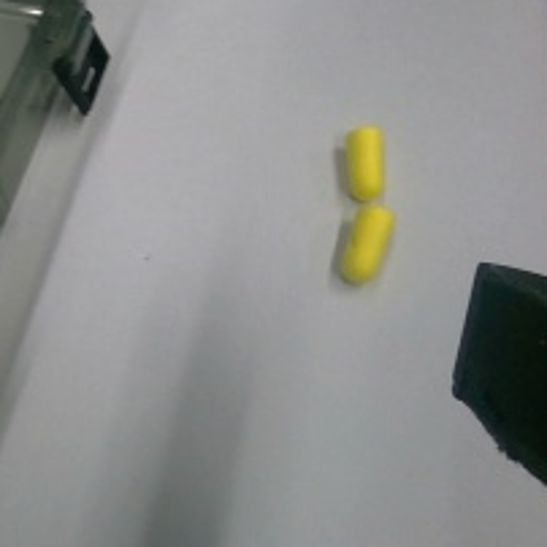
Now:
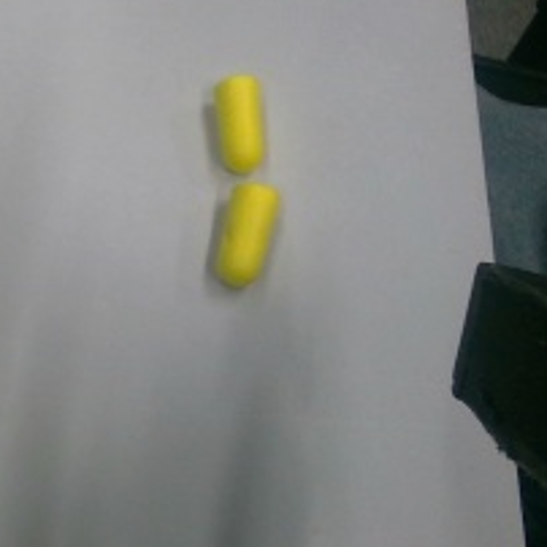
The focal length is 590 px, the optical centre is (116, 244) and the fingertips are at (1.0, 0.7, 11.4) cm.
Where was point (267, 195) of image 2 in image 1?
[386, 215]
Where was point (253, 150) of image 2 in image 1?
[374, 183]
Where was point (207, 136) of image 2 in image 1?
[336, 172]
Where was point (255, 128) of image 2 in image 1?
[378, 167]
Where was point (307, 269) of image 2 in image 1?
[412, 277]
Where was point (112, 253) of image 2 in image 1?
[258, 249]
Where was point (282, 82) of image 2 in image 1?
[400, 137]
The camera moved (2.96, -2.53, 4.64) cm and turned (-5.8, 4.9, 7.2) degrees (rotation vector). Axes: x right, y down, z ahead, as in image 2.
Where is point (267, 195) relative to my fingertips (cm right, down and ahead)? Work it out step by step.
Same point in image 1: (386, 215)
Lens distortion: small
With the camera's turn undone = (386, 215) rotated by (5.8, -4.9, -7.2) degrees = (321, 127)
Shift in y = 127 - 195 = -68 px
Pixels from centre = 127 - 244 = -117 px
Depth = (focal length * move down - pixels from centre * move ahead) / shift = (590 * (-2.53) - (-117) * 4.64) / (-68) = (-1492.7 - (-542.88)) / (-68) = -949.82 / (-68) = 14.0 cm
Right of the camera = (x - centre x) * depth / focal length = (267 - 116) * 14.0 / 590 = 3.6 cm
Down from the camera = (y - centre y) * depth / focal length = (195 - 244) * 14.0 / 590 = -1.2 cm
Offset = (right, down, depth) - fingertips = (3.6, -1.2, 14.0) - (1.0, 0.7, 11.4) = (2.6, -1.9, 2.6) cm
Between the fingers? no
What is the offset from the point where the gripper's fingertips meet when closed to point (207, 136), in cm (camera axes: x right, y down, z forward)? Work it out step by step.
Same point in image 1: (336, 172)
Lens distortion: small
With the camera's turn undone = (336, 172) rotated by (5.8, -4.9, -7.2) degrees = (270, 89)
Shift in x = 270 - 207 = 63 px
Pixels from centre = 270 - 116 = 154 px
Depth = (focal length * move right - pixels from centre * move ahead) / shift = (590 * 2.96 - 154 * 4.64) / 63 = (1746.4 - 714.56) / 63 = 1031.84 / 63 = 16.4 cm
Right of the camera = (x - centre x) * depth / focal length = (207 - 116) * 16.4 / 590 = 2.5 cm
Down from the camera = (y - centre y) * depth / focal length = (136 - 244) * 16.4 / 590 = -3.0 cm
Offset = (right, down, depth) - fingertips = (2.5, -3.0, 16.4) - (1.0, 0.7, 11.4) = (1.5, -3.7, 5.0) cm
Between the fingers? no
